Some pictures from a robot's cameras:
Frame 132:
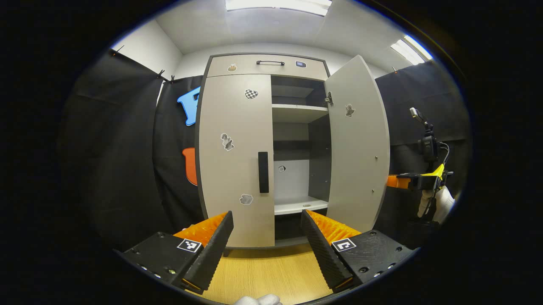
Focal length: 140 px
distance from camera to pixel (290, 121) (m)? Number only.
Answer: 0.697
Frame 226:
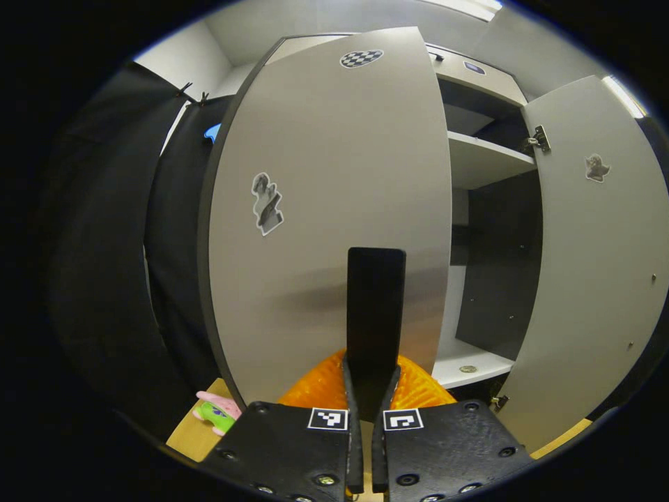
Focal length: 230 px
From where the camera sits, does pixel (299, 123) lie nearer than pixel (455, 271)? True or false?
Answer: true
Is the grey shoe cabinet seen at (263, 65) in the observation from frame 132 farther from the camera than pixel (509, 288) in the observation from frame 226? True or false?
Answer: true
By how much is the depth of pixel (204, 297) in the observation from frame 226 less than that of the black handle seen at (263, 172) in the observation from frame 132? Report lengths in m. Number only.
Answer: 0.214
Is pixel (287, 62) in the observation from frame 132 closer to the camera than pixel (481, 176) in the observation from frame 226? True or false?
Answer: false
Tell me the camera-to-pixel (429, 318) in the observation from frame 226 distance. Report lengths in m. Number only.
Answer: 0.201
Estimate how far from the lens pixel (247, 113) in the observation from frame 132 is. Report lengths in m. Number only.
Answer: 0.427
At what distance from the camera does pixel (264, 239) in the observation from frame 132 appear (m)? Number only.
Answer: 0.454
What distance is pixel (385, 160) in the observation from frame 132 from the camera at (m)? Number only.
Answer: 0.236
